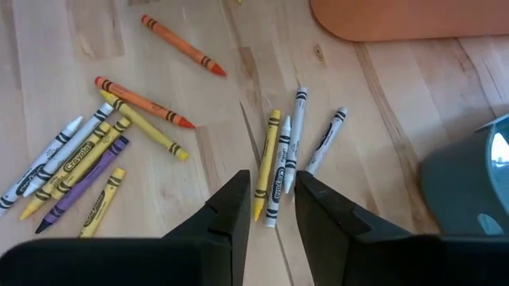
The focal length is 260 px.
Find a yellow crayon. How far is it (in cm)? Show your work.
Location: (260, 191)
Endpoints: (255, 219), (276, 110)
Span in pixels = √((276 - 255)² + (219 - 110)²) = 111 px
Actual span ≈ 9.1 cm
Depth = focal length × actual span / span in pixels = 260 × 9.1 / 111 = 21.3 cm
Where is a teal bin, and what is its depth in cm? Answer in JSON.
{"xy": [465, 168], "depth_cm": 16.3}
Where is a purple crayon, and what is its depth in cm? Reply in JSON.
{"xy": [108, 156], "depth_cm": 20.3}
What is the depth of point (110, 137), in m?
0.20
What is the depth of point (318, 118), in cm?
22.7
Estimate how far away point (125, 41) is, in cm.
22.9
